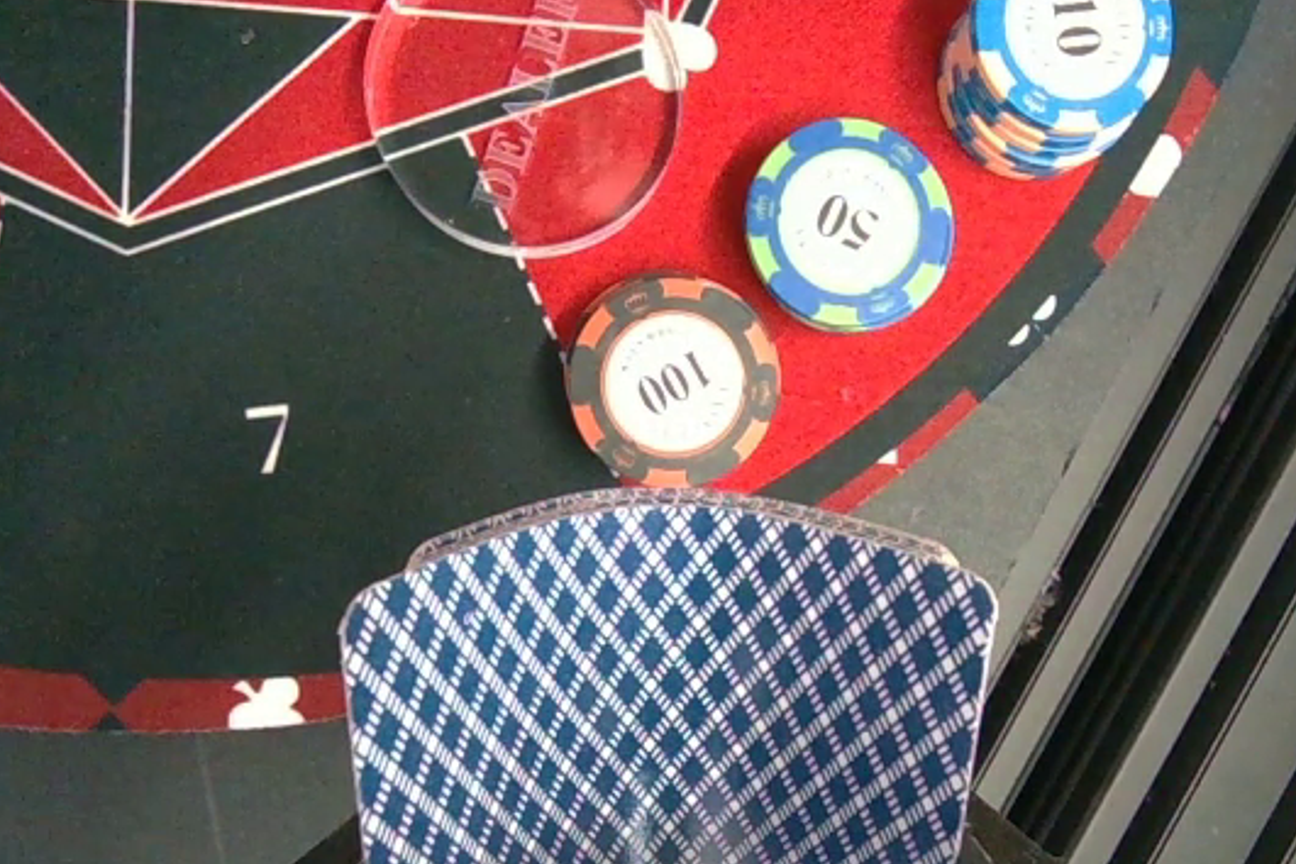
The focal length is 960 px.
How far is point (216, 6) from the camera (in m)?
0.182
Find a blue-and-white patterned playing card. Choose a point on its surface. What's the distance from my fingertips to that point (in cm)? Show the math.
Where the fingertips would meet: at (682, 835), depth ≈ 9.6 cm
Blue-and-white patterned playing card: at (665, 728), depth ≈ 8.1 cm
Ahead = object depth - fingertip depth = 8.1 - 9.6 = -1.5 cm
Right of the fingertips ≈ -0.2 cm
Down from the fingertips ≈ -1.4 cm
Distance = √(ahead² + right² + down²) = √((-1.5)² + (-0.2)² + (-1.4)²) = 2.1 cm
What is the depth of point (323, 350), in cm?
18.8
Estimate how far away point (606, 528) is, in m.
0.076
